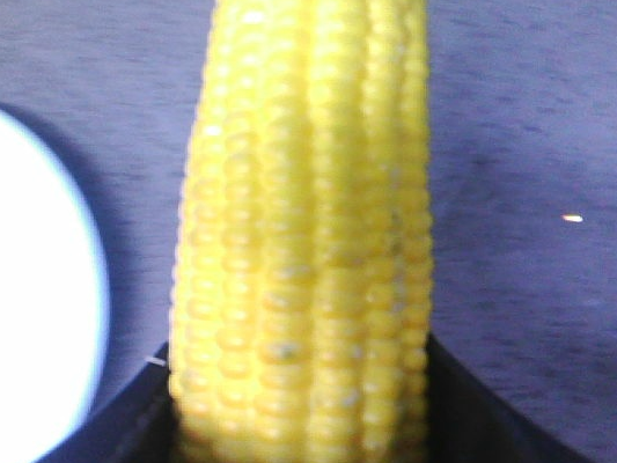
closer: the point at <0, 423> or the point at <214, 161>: The point at <214, 161>.
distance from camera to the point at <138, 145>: 23.6 centimetres.
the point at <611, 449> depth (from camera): 20.2 centimetres.
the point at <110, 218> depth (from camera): 23.1 centimetres.
